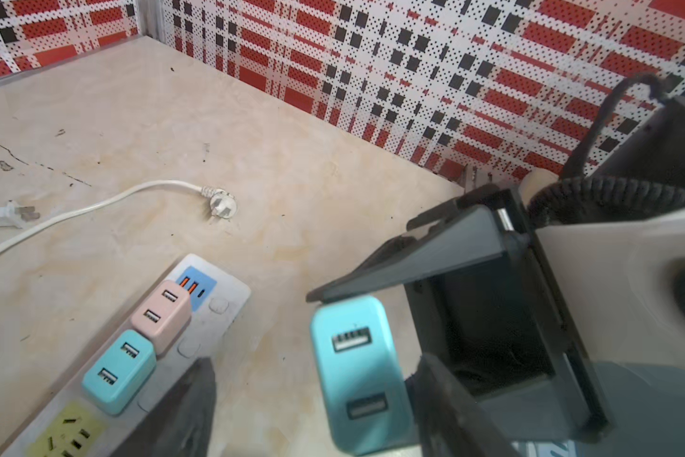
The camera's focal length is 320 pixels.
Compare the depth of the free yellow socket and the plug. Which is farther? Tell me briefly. That would be the free yellow socket.
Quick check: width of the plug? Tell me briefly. I'd say 0.025m.
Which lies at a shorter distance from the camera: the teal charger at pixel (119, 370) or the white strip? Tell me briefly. The teal charger.
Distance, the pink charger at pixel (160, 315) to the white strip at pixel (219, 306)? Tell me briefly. Estimated: 0.068m.
